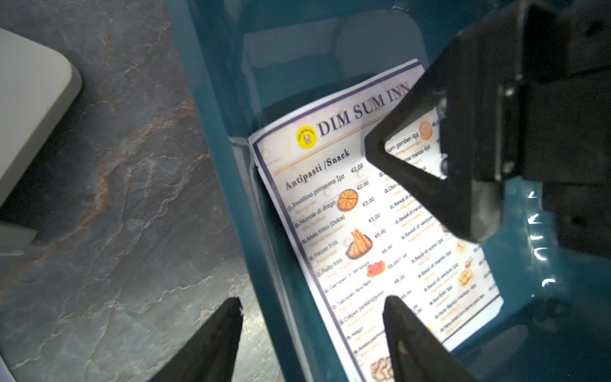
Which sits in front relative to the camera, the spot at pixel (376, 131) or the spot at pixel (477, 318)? the spot at pixel (376, 131)
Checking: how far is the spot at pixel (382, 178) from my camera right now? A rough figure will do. 16 cm
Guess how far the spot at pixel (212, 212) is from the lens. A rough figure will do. 14 cm
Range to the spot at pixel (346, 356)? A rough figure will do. 16 cm
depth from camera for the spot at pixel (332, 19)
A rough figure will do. 16 cm
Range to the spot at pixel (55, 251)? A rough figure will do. 13 cm
